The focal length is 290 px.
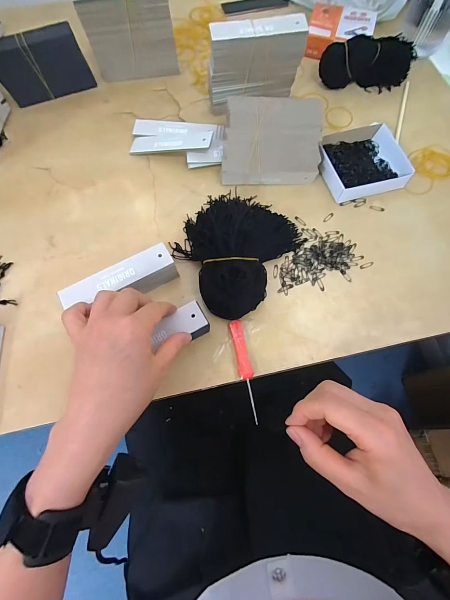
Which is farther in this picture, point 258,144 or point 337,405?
point 258,144

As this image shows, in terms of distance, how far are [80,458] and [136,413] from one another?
1.72 inches

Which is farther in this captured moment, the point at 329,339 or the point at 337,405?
the point at 329,339

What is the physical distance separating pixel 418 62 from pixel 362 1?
14.8cm

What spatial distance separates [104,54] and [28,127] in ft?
0.542

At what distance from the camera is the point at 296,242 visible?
0.373 meters

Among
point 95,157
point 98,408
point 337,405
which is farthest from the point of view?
point 95,157

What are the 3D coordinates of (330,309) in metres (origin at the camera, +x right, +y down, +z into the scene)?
(0.125, 0.012, 0.340)

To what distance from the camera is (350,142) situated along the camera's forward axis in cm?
43.2

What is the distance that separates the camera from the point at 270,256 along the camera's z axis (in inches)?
14.09

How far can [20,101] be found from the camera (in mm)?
452

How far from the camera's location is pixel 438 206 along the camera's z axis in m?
0.402

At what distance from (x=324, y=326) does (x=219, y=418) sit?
0.252 meters

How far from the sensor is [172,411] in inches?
20.21

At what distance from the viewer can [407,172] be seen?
0.395m

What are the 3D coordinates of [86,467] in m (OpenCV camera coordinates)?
(-0.094, 0.114, 0.196)

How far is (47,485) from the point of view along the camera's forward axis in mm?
195

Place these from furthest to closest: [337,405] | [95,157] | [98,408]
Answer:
[95,157] → [337,405] → [98,408]

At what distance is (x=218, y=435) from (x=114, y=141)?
1.596ft

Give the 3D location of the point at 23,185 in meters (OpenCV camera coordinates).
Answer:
(-0.288, -0.164, 0.410)

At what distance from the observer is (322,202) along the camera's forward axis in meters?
0.405

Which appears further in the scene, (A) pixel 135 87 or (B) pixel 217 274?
(A) pixel 135 87

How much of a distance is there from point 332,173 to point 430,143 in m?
0.190
